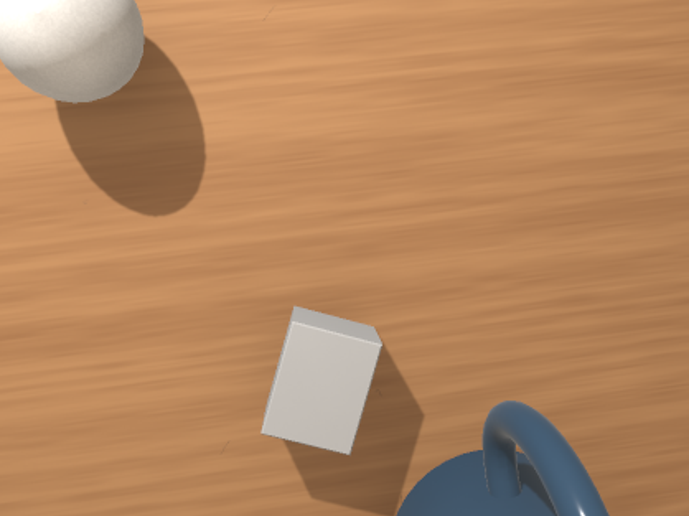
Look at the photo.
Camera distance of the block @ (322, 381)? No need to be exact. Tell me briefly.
Looks like 18 centimetres.
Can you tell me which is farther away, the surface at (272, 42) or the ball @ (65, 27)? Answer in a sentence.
The surface at (272, 42) lies farther out.
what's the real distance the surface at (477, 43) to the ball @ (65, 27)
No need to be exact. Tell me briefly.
Looks like 12 centimetres.
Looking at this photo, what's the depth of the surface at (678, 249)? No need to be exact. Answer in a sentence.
It's about 20 centimetres away.
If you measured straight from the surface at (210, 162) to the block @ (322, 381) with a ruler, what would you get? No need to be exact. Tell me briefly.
~8 centimetres
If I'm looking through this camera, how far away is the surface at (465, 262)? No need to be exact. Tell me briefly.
Maybe 20 centimetres.
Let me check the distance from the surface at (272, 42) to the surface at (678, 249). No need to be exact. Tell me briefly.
Roughly 16 centimetres in a straight line.
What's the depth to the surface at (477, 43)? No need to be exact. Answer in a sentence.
Its depth is about 19 centimetres.
